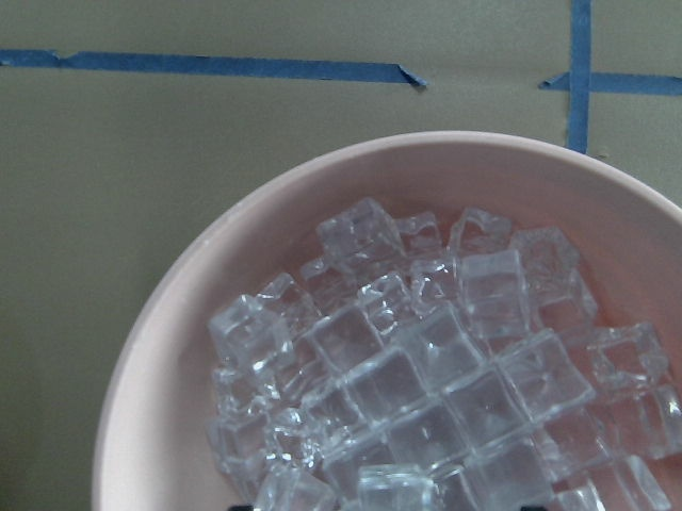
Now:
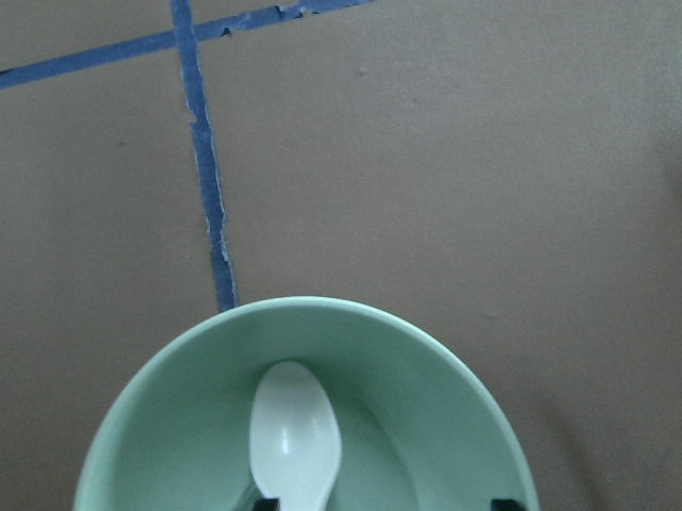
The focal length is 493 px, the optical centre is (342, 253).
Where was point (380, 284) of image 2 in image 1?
out of view
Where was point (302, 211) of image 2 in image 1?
out of view
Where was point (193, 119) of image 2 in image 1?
out of view
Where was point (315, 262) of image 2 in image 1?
out of view
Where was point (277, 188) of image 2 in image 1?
out of view
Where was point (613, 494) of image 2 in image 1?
out of view
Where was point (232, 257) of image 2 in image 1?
out of view
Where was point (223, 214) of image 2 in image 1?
out of view
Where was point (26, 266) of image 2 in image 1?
out of view
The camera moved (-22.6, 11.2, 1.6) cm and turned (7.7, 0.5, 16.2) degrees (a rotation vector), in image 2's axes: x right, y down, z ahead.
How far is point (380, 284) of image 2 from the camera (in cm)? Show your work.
Match in image 1: out of view, so can't triangulate
Depth by eye ~ 22.4 cm
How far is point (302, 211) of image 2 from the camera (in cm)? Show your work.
Match in image 1: out of view, so can't triangulate
Depth by eye ~ 23.4 cm
